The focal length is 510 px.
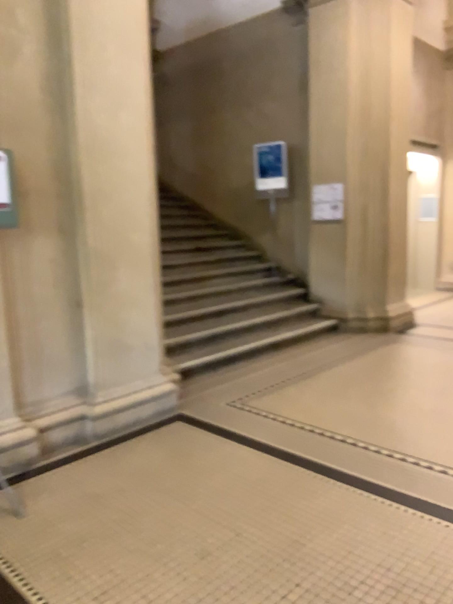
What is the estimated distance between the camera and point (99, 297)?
341cm

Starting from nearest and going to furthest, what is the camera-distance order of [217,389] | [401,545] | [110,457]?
[401,545] < [110,457] < [217,389]

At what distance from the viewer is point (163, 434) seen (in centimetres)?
346

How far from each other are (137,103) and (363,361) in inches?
123

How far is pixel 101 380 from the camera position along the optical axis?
11.5 ft

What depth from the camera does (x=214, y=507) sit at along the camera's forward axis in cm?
255

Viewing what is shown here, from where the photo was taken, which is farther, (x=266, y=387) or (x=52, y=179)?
(x=266, y=387)

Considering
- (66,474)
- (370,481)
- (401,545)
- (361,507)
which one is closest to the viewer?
(401,545)

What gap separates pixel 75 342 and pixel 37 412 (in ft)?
1.68

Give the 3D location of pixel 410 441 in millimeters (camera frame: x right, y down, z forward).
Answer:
(1162, 895, 3232)

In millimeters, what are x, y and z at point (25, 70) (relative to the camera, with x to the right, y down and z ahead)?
(-1187, -1352, 3000)

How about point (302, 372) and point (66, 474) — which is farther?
point (302, 372)

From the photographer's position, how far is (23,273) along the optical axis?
309cm

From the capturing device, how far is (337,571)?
2.06 meters

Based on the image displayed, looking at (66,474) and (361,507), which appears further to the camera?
(66,474)

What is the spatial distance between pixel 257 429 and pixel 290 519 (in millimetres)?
1078

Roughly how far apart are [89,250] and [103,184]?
446mm

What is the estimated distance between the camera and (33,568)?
6.98 feet

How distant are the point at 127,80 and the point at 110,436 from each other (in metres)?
2.39

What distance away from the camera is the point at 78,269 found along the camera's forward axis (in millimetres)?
3375

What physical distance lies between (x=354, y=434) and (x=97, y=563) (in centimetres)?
185

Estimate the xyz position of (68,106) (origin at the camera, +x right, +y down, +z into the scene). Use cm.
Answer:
(-101, -123, 322)

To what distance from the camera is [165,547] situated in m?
2.25
